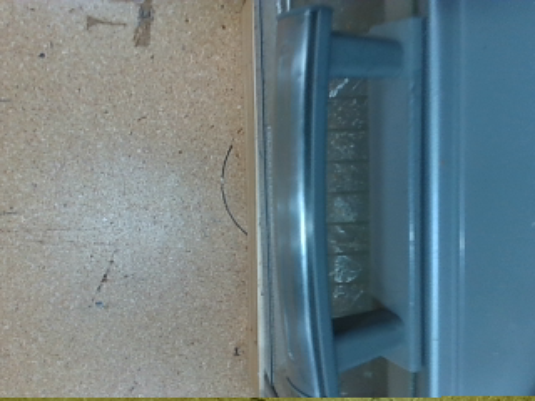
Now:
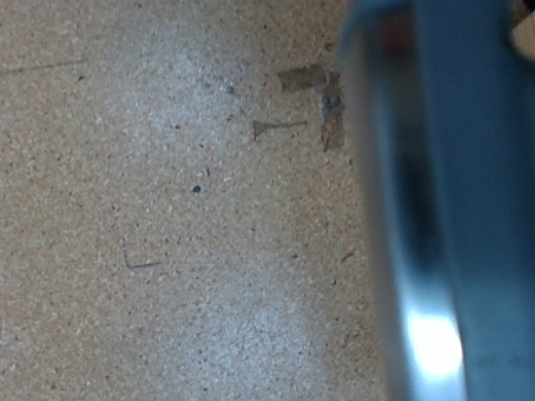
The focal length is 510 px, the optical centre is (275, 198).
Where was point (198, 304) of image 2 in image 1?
[35, 132]
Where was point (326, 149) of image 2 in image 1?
[136, 45]
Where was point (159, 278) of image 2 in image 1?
[9, 110]
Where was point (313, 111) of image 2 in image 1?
[131, 17]
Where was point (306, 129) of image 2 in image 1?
[124, 29]
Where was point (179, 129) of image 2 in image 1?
[34, 11]
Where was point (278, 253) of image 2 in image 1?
[94, 108]
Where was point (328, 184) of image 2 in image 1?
[134, 69]
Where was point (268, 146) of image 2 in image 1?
[96, 35]
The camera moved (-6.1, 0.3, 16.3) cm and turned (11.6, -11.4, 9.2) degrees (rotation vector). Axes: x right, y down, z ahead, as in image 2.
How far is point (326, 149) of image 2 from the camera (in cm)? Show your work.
In image 1: (136, 45)
Lens distortion: small
Without the rotation = (136, 45) rotated by (-11.6, 11.4, -9.2) degrees = (231, 170)
Shift in x = 231 - 326 = -95 px
Pixels from centre = 231 - 275 = -44 px
Depth = (focal length × move right - pixels from centre × move ahead) / shift = (510 × (-6.1) - (-44) × 16.3) / (-95) = (-3111 - (-717.2)) / (-95) = -2393.8 / (-95) = 25.2 cm
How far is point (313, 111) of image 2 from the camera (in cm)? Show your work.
In image 1: (131, 17)
Lens distortion: small
Without the rotation = (131, 17) rotated by (-11.6, 11.4, -9.2) degrees = (223, 146)
Shift in x = 223 - 313 = -90 px
Pixels from centre = 223 - 275 = -52 px
Depth = (focal length × move right - pixels from centre × move ahead) / shift = (510 × (-6.1) - (-52) × 16.3) / (-90) = (-3111 - (-847.6)) / (-90) = -2263.4 / (-90) = 25.1 cm
